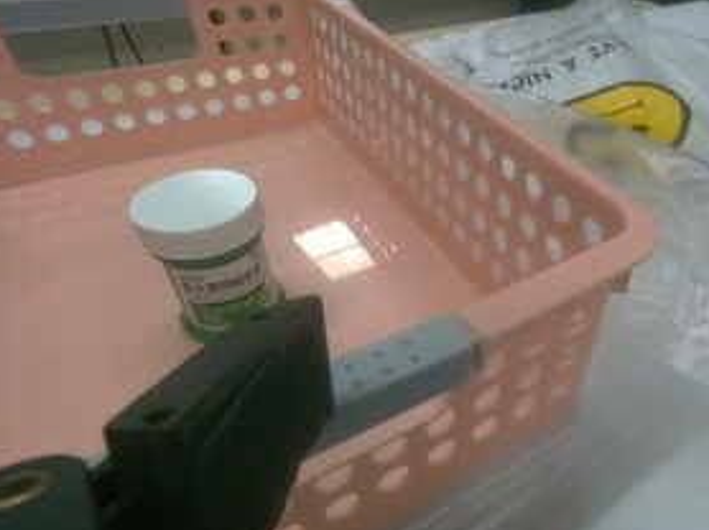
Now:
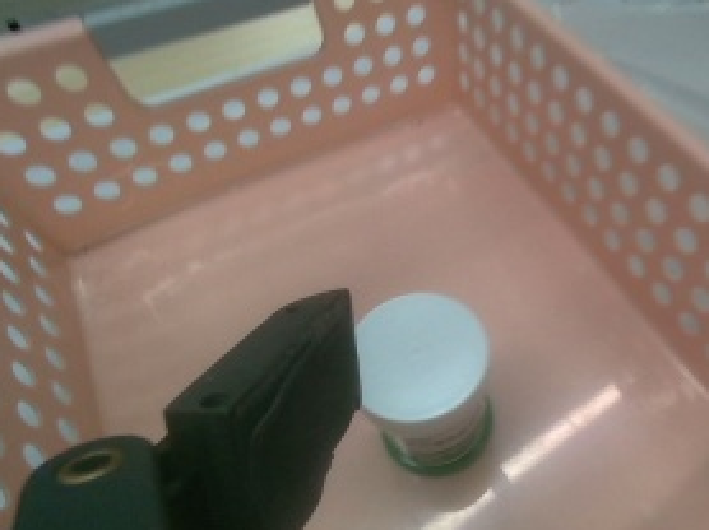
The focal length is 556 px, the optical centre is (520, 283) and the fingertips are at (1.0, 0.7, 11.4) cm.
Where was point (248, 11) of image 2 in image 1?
[130, 12]
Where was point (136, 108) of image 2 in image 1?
[20, 77]
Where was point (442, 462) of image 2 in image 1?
[221, 322]
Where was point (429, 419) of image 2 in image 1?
[190, 231]
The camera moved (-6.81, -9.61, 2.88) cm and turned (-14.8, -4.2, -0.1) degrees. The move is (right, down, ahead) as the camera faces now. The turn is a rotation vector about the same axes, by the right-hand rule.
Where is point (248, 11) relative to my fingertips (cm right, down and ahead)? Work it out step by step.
Same point in image 1: (130, 12)
Lens distortion: small
With the camera's turn undone = (130, 12) rotated by (14.8, 4.2, 0.1) degrees = (126, -175)
Disparity in y = -175 - 11 = -186 px
Pixels from centre = -175 - 283 = -458 px
Depth = (focal length * move down - pixels from centre * move ahead) / disparity = (556 * (-9.61) - (-458) * 2.88) / (-186) = (-5343.16 - (-1319.04)) / (-186) = -4024.12 / (-186) = 21.6 cm
Right of the camera ≈ -10.7 cm
Down from the camera ≈ -10.7 cm
From the fingertips = (right, down, depth) - fingertips = (-10.7, -10.7, 21.6) - (1.0, 0.7, 11.4) = (-11.7, -11.4, 10.2) cm
If I closed now, would that point be between the fingertips? no
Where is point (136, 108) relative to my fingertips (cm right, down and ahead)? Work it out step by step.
Same point in image 1: (20, 77)
Lens distortion: small
With the camera's turn undone = (20, 77) rotated by (14.8, 4.2, 0.1) degrees = (28, -88)
Disparity in y = -88 - 108 = -196 px
Pixels from centre = -88 - 283 = -371 px
Depth = (focal length * move down - pixels from centre * move ahead) / disparity = (556 * (-9.61) - (-371) * 2.88) / (-196) = (-5343.16 - (-1068.48)) / (-196) = -4274.68 / (-196) = 21.8 cm
Right of the camera ≈ -15.3 cm
Down from the camera ≈ -7.0 cm
From the fingertips = (right, down, depth) - fingertips = (-15.3, -7.0, 21.8) - (1.0, 0.7, 11.4) = (-16.3, -7.7, 10.4) cm
If I closed now, would that point be between the fingertips? no
